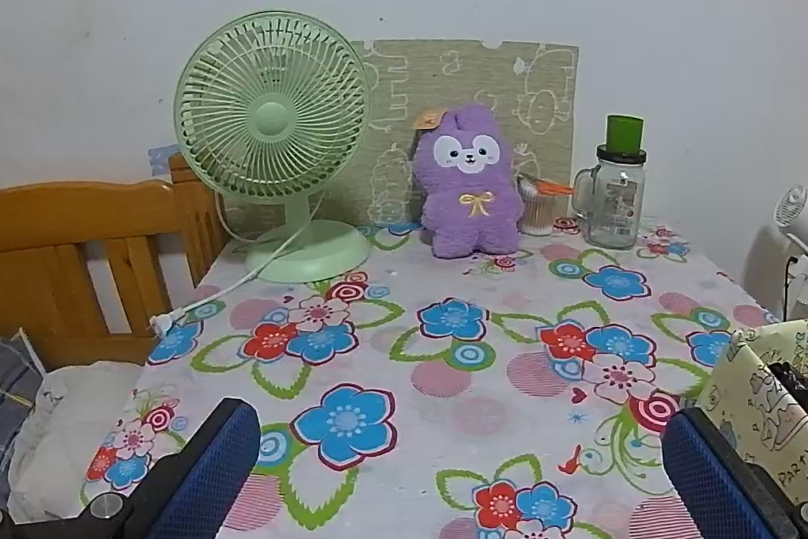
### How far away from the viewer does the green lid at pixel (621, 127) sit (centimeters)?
61.7 centimeters

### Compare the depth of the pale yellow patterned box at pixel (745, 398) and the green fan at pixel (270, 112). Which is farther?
the green fan

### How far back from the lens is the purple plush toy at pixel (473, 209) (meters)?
0.629 meters

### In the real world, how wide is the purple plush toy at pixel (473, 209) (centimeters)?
12.2 centimeters

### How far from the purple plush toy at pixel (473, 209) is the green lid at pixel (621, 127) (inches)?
9.2 inches

